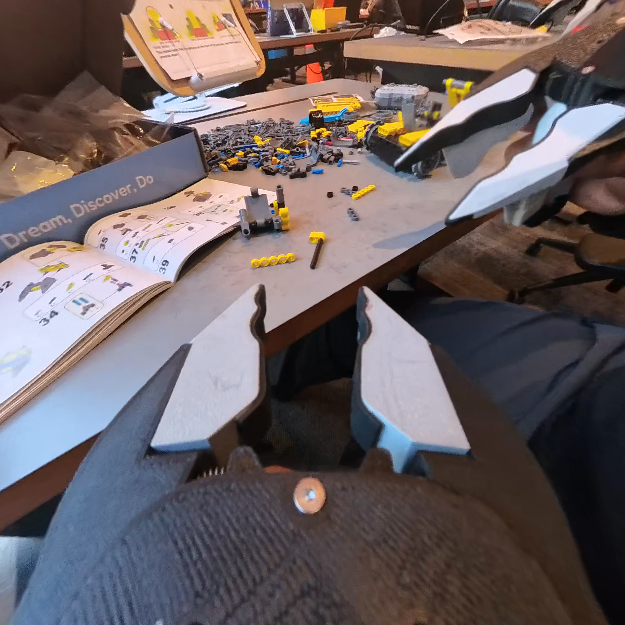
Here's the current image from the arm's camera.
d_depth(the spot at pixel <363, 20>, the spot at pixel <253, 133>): 309.2 centimetres
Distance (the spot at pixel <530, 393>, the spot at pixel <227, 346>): 26.5 centimetres
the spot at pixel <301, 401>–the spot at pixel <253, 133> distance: 72.1 centimetres
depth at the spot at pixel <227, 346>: 9.1 centimetres
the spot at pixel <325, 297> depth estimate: 20.8 centimetres
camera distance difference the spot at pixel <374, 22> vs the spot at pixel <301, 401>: 179.5 centimetres
